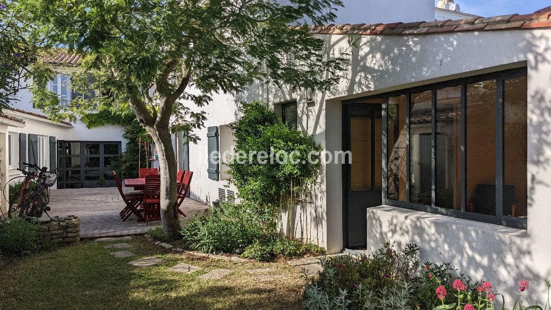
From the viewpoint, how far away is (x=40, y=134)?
1534 centimetres

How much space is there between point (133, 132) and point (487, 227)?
17195mm

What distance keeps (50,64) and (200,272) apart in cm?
451

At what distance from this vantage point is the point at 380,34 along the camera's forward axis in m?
4.83

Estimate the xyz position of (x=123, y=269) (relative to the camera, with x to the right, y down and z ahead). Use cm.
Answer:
(-205, 155, 533)

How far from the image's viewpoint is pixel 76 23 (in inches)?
178

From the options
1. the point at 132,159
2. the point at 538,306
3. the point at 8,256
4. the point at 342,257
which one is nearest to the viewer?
the point at 538,306

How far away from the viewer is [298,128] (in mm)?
6773

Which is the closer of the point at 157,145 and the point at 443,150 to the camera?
the point at 443,150

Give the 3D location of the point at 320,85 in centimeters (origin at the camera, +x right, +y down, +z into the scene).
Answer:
(64, -100, 569)

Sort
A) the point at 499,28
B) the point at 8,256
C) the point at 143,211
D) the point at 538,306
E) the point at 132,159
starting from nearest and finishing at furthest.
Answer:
the point at 538,306 → the point at 499,28 → the point at 8,256 → the point at 143,211 → the point at 132,159

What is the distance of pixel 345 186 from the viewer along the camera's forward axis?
607 cm

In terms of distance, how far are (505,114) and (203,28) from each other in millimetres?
3424

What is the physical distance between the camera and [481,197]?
3949 mm

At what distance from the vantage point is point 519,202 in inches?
141

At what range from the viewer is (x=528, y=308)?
2.95 m

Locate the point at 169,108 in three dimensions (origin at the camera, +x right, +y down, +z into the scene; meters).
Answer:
(-1.77, -0.77, 6.59)

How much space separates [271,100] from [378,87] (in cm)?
305

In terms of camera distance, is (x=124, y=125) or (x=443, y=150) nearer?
(x=443, y=150)

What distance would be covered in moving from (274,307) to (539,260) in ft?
7.82

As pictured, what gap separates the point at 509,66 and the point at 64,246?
272 inches

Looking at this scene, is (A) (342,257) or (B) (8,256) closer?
(A) (342,257)

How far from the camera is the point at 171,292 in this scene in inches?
174
